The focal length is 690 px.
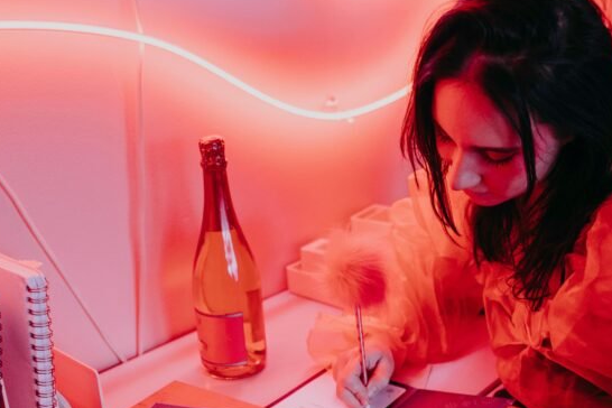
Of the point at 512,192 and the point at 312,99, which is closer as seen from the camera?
the point at 512,192

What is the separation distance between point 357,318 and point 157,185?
0.40 meters

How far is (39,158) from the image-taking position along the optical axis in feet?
3.42

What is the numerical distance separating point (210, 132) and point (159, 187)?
5.3 inches

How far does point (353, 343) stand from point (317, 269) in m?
0.29

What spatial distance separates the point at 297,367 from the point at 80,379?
35 cm

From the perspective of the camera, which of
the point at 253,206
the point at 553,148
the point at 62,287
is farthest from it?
the point at 253,206

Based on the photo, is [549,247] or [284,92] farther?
[284,92]

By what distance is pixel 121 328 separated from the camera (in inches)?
46.5

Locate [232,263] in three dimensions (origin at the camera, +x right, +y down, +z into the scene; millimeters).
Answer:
(-115, 98, 1126)

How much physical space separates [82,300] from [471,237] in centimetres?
64

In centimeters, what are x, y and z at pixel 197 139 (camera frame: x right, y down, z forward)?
(-18, -11, 123)

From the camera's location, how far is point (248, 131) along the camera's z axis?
130 centimetres

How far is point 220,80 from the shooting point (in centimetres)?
124

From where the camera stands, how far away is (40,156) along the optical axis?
1.04 m

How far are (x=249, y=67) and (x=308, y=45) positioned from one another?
0.16 meters

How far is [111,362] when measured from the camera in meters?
1.18

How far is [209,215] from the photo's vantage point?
1113 mm

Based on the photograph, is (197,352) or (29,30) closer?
(29,30)

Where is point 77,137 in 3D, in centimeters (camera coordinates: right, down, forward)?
(-33, -9, 108)

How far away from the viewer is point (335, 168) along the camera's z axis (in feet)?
4.88

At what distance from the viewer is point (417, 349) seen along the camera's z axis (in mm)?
1145

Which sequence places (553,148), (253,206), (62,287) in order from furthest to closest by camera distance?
(253,206) > (62,287) > (553,148)
